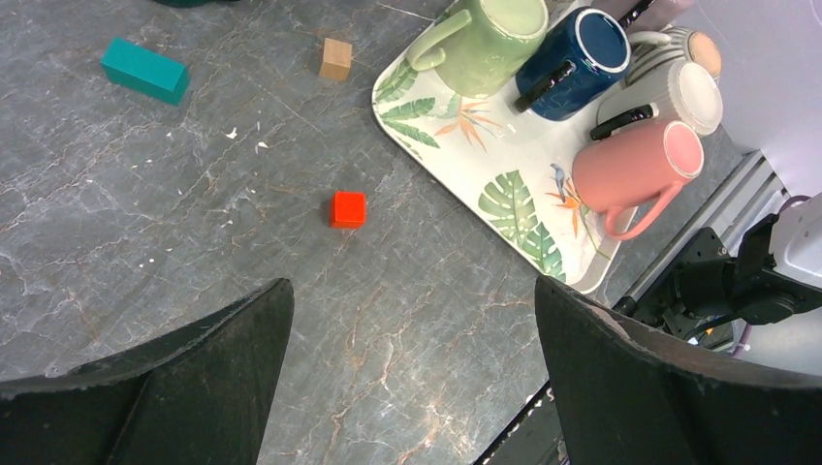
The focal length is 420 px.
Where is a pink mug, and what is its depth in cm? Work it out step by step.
Pixel: (635, 169)
Edges: (614, 136), (667, 204)
Size in the image = √((667 − 614)² + (204 − 136)²) = 86 px
Real size ≈ 8.7 cm
Depth = focal length × real size / size in the image = 420 × 8.7 / 86 = 42.5 cm
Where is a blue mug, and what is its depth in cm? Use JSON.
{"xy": [578, 63], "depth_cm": 39.6}
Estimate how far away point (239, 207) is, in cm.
33.7
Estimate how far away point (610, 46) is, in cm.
40.9
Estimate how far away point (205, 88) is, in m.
0.347
